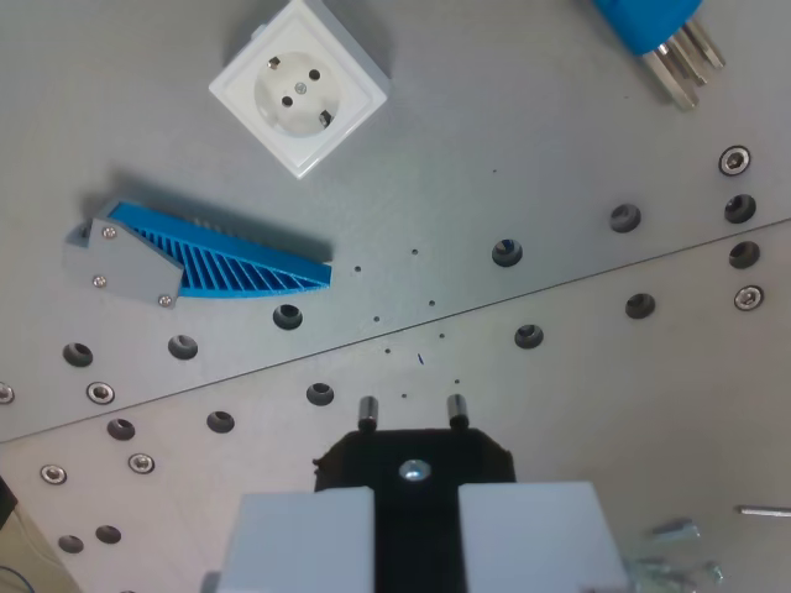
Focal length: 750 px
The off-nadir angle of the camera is 26 deg.
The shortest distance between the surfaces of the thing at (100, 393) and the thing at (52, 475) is 61 mm.
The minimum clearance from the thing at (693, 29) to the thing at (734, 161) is 50 mm.
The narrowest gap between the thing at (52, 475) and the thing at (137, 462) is 44 mm.
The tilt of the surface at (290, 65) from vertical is 56 deg.
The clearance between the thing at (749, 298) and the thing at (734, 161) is 74 mm.
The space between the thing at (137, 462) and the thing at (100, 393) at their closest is 44 mm.
